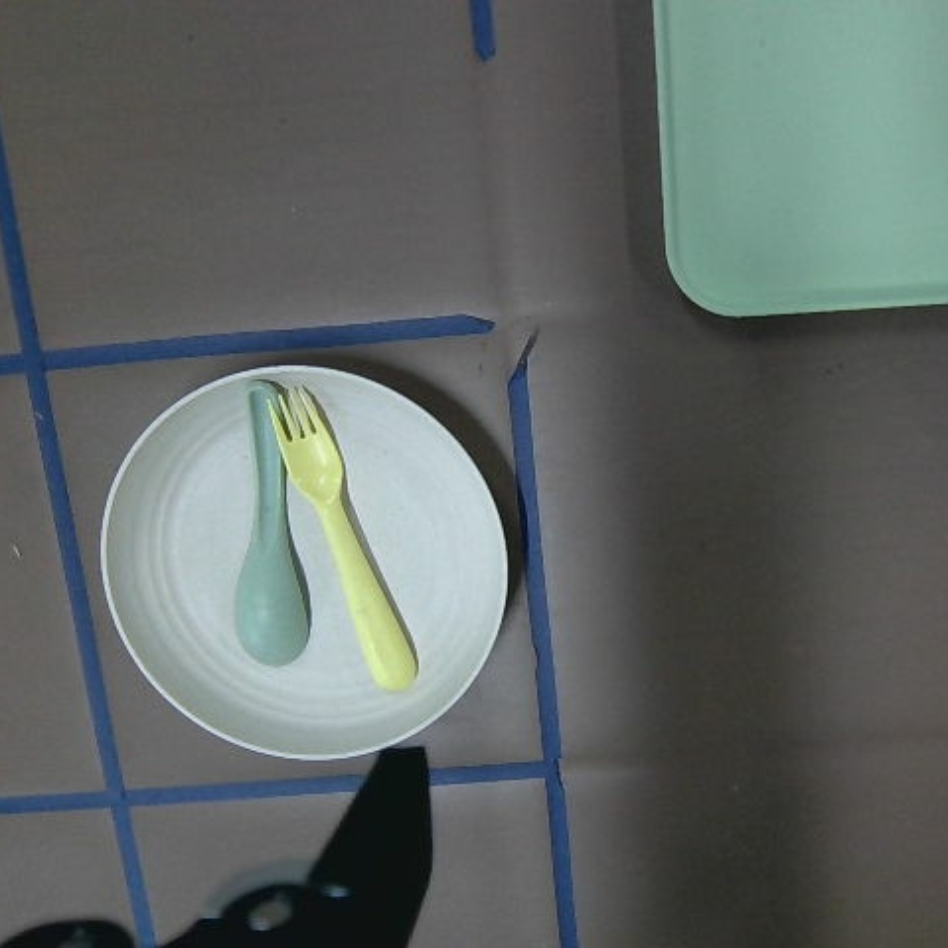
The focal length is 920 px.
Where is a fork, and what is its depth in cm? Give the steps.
Position in the image: (307, 445)
Edge pixels: (287, 394), (398, 688)
Apparent size = sqrt((398 - 287)**2 + (688 - 394)**2) = 314 px
True size ~ 16.0 cm
Depth = focal length * true size / apparent size = 920 * 16.0 / 314 = 46.9 cm
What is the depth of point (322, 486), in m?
0.459
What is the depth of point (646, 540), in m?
0.469
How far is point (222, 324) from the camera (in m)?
0.450
